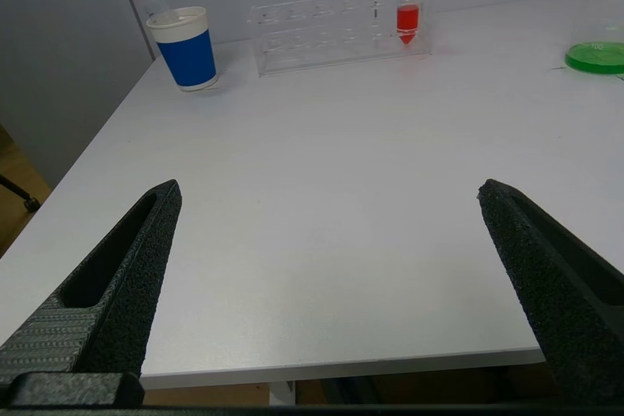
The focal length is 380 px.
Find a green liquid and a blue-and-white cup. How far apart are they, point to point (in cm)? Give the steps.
Green liquid: pixel (594, 57), depth ≈ 41.1 cm
Blue-and-white cup: pixel (183, 39), depth ≈ 48.1 cm
Offset in the image plane ≈ 47.3 cm
Depth offset = 48.1 − 41.1 = 7.0 cm
Straight-line distance = √(offset in the image plane² + depth offset²) = √(47.3² + 7.0²) = 47.8 cm
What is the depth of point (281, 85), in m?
0.507
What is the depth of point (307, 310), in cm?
24.3
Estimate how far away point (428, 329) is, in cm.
22.2
